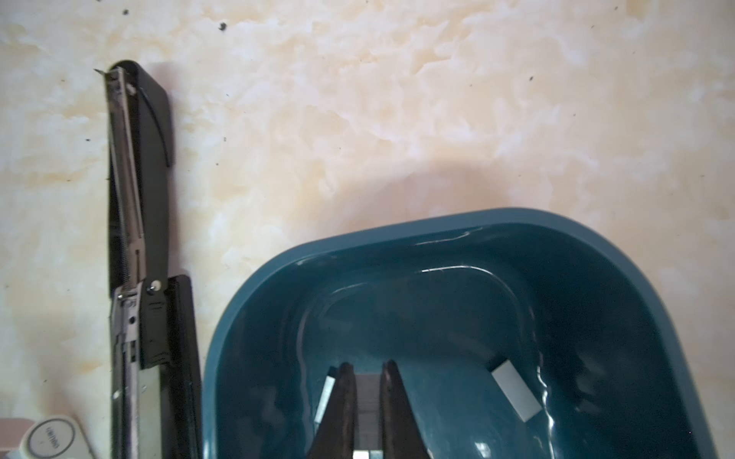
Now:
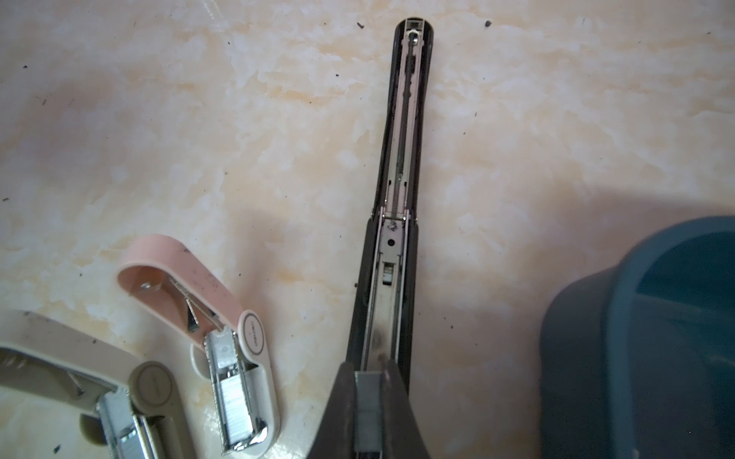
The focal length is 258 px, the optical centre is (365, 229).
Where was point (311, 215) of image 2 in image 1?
[95, 300]
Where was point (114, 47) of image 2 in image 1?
out of view
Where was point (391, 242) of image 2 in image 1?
[132, 320]
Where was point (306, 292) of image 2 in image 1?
[106, 375]
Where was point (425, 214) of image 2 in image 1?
[195, 262]
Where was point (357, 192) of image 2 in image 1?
hidden
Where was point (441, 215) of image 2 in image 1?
[208, 258]
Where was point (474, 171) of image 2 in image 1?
[231, 201]
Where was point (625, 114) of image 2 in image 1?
[358, 91]
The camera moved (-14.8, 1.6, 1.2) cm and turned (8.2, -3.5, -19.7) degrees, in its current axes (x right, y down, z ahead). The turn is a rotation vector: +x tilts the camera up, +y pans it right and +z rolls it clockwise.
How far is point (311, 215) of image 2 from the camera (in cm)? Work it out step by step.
Match in image 1: (95, 300)
Lens distortion: small
Corrected for the turn = (95, 300) rotated by (-8.2, 3.5, 19.7) degrees = (107, 244)
Shift in x = 107 - 311 = -204 px
Pixels from centre = 107 - 365 = -258 px
Depth = (focal length × move right - pixels from centre × move ahead) / shift = (258 × (-14.8) - (-258) × 1.2) / (-204) = (-3818.4 - (-309.6)) / (-204) = -3508.8 / (-204) = 17.2 cm
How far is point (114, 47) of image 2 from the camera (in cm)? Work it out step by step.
Match in image 1: out of view, so can't triangulate
Depth by eye ≈ 23.8 cm
